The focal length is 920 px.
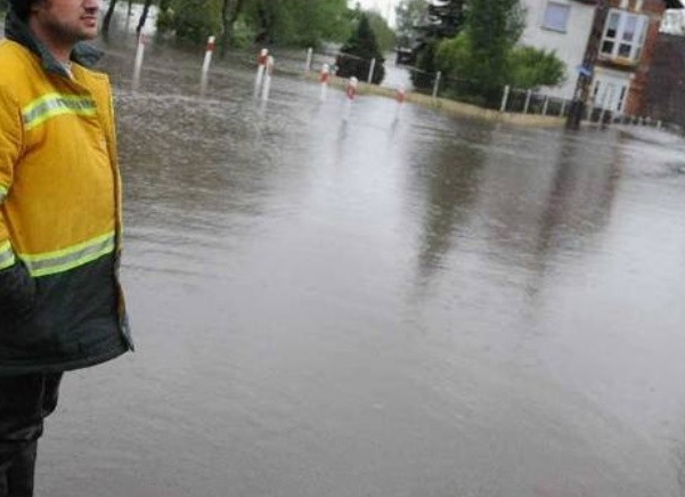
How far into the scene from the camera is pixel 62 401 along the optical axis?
4093mm

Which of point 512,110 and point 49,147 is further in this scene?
point 512,110

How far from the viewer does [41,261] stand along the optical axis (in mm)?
2587

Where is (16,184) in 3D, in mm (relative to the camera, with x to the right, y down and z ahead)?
(-900, -178, 2512)

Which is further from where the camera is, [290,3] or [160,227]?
[290,3]

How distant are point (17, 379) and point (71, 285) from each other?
0.32m

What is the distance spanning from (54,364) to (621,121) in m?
52.0

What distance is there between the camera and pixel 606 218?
12707mm

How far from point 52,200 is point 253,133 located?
476 inches

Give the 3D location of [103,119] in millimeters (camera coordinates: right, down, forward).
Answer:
(-733, -396, 2796)

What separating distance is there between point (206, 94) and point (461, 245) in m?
12.4

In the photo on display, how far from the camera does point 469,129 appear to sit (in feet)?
83.3

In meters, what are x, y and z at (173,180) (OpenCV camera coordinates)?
(-1.75, -0.70, 9.49)

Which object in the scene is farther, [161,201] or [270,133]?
[270,133]

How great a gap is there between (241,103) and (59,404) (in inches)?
630

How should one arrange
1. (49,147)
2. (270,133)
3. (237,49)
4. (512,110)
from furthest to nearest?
(237,49) → (512,110) → (270,133) → (49,147)

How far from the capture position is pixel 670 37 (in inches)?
2589

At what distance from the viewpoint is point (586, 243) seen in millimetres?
10352

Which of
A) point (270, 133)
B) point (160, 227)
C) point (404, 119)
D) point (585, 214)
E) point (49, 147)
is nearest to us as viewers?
point (49, 147)

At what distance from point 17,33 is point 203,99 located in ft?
54.0

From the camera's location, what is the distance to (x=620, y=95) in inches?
2118

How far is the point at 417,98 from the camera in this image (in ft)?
112

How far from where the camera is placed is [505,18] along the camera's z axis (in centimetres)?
3543
